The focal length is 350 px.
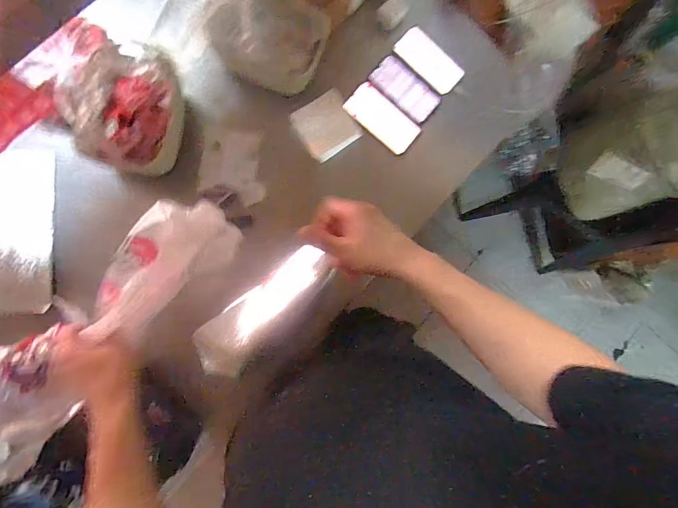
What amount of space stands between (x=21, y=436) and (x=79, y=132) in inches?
20.39

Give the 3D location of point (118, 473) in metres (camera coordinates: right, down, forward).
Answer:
(-0.246, 0.245, 0.391)

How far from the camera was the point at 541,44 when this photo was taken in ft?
2.459

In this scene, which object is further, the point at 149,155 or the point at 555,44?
the point at 555,44

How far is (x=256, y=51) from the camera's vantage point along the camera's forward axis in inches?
25.73

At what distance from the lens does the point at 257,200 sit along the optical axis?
71.9 centimetres

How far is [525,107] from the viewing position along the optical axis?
2.635 ft

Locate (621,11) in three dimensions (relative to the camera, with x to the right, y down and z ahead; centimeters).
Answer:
(76.7, -65.9, 95.4)

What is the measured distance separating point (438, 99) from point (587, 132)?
706 mm

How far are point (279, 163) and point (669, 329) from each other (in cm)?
171.2

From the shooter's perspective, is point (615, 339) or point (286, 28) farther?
point (615, 339)

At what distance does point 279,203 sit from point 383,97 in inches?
12.32

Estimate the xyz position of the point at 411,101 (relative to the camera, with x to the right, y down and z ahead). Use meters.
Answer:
(0.154, -0.323, 0.748)

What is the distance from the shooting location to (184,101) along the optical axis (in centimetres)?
68.9

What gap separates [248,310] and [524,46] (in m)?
0.793

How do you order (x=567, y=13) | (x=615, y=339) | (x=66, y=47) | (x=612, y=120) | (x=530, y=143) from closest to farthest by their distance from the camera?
(x=66, y=47), (x=567, y=13), (x=530, y=143), (x=612, y=120), (x=615, y=339)

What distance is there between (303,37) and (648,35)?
91.1cm

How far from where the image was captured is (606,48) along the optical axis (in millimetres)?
1015

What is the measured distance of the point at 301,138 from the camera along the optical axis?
0.705 metres

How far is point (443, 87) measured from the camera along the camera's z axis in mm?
746

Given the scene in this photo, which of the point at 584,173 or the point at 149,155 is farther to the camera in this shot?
the point at 584,173

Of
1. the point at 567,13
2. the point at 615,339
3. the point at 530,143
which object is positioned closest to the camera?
the point at 567,13

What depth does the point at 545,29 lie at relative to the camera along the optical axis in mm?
742
